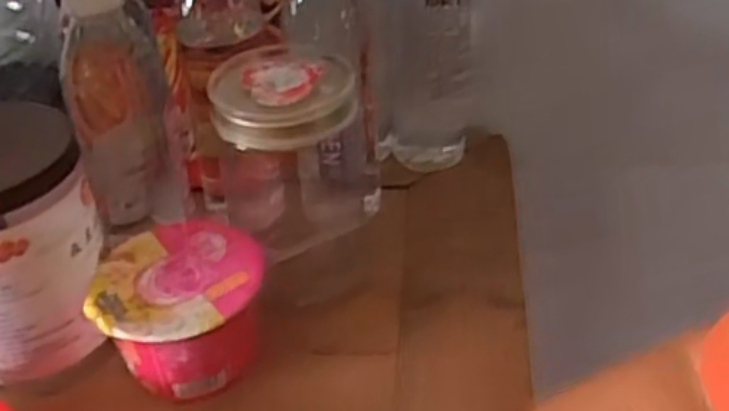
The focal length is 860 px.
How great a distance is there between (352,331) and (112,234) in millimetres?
182

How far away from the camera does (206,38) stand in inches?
23.35

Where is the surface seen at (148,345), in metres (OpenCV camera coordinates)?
(-0.116, 0.075, 0.478)

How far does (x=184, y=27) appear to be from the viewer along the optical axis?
587 mm

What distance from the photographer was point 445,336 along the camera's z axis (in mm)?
558

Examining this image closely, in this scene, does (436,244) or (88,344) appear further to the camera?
(436,244)

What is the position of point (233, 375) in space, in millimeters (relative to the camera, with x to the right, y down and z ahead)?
(-78, 101, 529)

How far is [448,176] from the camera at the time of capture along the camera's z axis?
68.2cm

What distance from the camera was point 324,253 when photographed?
1.943 feet

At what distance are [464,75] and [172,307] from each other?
30.7 centimetres

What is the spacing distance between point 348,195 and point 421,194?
0.060m

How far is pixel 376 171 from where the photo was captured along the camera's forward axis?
679 millimetres

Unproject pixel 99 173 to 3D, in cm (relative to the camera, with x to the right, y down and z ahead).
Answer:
(-17.3, -2.1, 57.3)

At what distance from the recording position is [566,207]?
0.801 metres

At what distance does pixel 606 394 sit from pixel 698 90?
490mm

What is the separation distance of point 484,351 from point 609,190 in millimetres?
309

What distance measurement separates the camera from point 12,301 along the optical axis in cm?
48.6

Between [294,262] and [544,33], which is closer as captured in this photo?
[294,262]

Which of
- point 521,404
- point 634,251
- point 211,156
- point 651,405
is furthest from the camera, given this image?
point 634,251

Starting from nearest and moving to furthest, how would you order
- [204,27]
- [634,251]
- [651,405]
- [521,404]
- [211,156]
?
[651,405]
[521,404]
[204,27]
[211,156]
[634,251]

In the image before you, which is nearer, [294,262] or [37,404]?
[37,404]

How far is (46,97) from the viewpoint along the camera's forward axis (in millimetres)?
612

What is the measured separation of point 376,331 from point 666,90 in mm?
391
